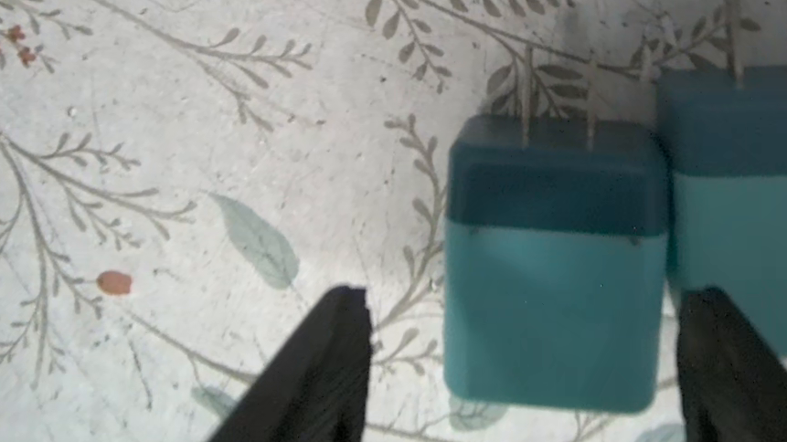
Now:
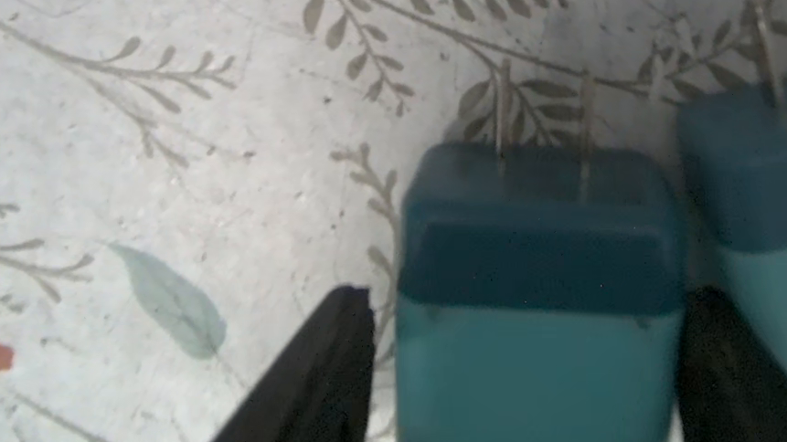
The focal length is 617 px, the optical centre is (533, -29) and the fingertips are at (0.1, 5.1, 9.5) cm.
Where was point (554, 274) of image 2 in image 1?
[564, 203]
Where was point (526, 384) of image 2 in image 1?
[544, 289]
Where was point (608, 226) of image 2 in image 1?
[608, 166]
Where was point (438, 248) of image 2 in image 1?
[477, 183]
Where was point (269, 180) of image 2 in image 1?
[336, 143]
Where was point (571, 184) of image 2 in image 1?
[580, 139]
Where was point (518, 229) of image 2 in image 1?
[535, 168]
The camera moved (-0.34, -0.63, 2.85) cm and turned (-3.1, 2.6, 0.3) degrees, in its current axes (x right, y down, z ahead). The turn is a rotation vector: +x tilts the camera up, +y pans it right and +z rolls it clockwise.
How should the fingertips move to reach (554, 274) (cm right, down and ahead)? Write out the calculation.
Match in image 1: (564, 203)
Lens distortion: small
With the camera's turn undone = (564, 203) rotated by (3.1, -2.6, -0.3) degrees = (537, 165)
Disparity in y = 165 − 274 = -109 px
Pixels from centre = 165 − (-29) = 194 px
Depth = (focal length × move down − pixels from centre × move ahead) ÷ disparity = (617 × (-0.63) − 194 × 2.85) ÷ (-109) = (-388.71 − 552.9) ÷ (-109) = -941.61 ÷ (-109) = 8.6 cm
Right of the camera ≈ 0.3 cm
Down from the camera ≈ 4.0 cm
Offset = (right, down, depth) − fingertips = (0.3, 4.0, 8.6) − (0.1, 5.1, 9.5) = (0.2, -1.1, -0.9) cm
Between the fingers? maybe
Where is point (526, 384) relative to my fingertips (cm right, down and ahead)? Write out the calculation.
Match in image 1: (544, 289)
Lens distortion: small
With the camera's turn undone = (544, 289) rotated by (3.1, -2.6, -0.3) degrees = (518, 248)
Disparity in y = 248 − 384 = -136 px
Pixels from centre = 248 − (-29) = 277 px
Depth = (focal length × move down − pixels from centre × move ahead) ÷ disparity = (617 × (-0.63) − 277 × 2.85) ÷ (-136) = (-388.71 − 789.45) ÷ (-136) = -1178.16 ÷ (-136) = 8.7 cm
Right of the camera ≈ -0.1 cm
Down from the camera ≈ 5.4 cm
Offset = (right, down, depth) − fingertips = (-0.1, 5.4, 8.7) − (0.1, 5.1, 9.5) = (-0.2, 0.3, -0.8) cm
Between the fingers? yes
